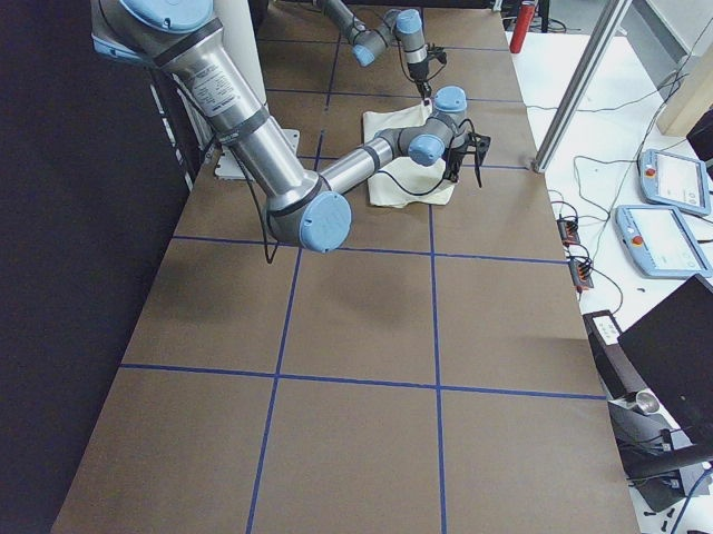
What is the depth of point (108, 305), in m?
1.053
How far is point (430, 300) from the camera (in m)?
1.141
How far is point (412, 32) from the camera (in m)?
1.343
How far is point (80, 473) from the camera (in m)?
0.896
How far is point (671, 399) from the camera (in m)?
0.917
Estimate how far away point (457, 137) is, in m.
1.061
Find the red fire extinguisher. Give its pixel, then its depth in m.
(524, 18), 1.964 m
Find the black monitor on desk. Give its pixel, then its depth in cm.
(670, 346), 86.8 cm
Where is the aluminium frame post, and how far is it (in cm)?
(602, 35), 104.8 cm
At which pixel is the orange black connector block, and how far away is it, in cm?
(568, 229), 137.5 cm
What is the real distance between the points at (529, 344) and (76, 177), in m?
1.141
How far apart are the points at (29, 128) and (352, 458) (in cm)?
91.3
